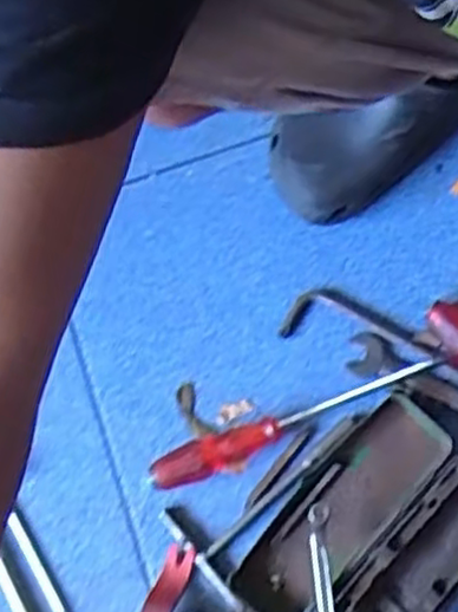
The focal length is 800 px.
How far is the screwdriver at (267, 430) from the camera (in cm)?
62.9
